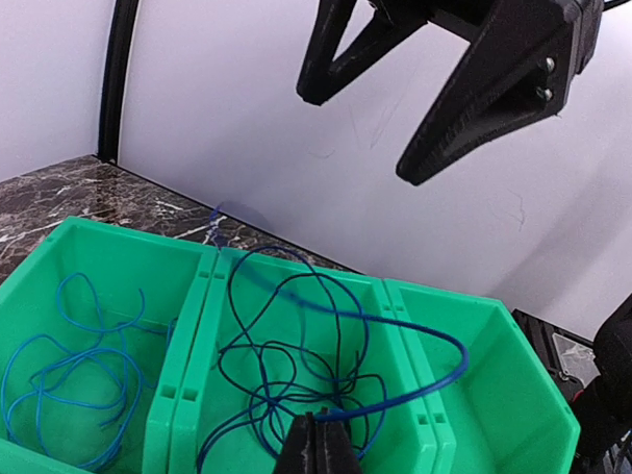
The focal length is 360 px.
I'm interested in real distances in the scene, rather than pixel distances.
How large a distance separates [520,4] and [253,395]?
0.247m

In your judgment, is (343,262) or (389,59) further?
(343,262)

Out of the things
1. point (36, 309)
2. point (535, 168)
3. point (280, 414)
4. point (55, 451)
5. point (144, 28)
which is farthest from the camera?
point (144, 28)

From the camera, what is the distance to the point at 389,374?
0.191 m

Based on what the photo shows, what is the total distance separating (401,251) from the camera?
0.471 meters

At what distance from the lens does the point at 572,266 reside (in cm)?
39.2

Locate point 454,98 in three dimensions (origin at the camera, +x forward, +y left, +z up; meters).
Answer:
(0.098, -0.042, 0.042)

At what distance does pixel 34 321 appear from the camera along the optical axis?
170 mm

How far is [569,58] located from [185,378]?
0.191 m

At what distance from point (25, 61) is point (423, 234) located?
2.020 ft

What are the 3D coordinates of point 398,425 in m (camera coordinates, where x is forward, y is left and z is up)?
(0.166, -0.043, -0.098)

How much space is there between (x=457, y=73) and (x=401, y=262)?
0.396 m

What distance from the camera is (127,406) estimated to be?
7.49 inches

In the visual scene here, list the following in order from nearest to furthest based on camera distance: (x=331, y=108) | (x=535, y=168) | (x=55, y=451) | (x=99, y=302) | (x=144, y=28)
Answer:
(x=55, y=451), (x=99, y=302), (x=535, y=168), (x=331, y=108), (x=144, y=28)

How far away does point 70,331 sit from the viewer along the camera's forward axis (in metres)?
0.212

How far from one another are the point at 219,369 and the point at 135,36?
0.556 meters

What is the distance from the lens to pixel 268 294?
0.250 meters

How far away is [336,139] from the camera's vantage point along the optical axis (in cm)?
44.8

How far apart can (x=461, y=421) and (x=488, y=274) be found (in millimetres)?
240

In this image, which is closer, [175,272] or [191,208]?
[175,272]

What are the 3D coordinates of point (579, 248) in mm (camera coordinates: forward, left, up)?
(381, -345, -14)

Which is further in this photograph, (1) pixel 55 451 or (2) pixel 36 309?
(2) pixel 36 309

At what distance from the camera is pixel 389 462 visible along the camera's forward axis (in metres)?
0.161
